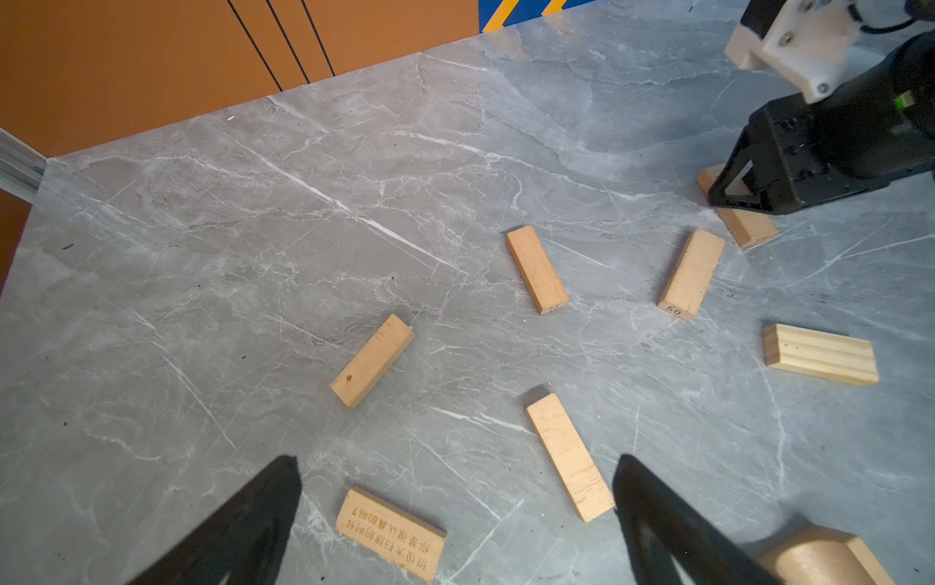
Q: Is the engraved block at pixel (x=389, y=531) left or right of the gripper, and by how much (cm)? Round it. Tell me briefly.
A: 4 centimeters to the left or so.
Q: What is the depth gap between the gripper fingertips and the engraved block at pixel (x=389, y=531), along the approach direction only (cm)? Round it. Tell me briefly.
A: 7 centimeters forward.
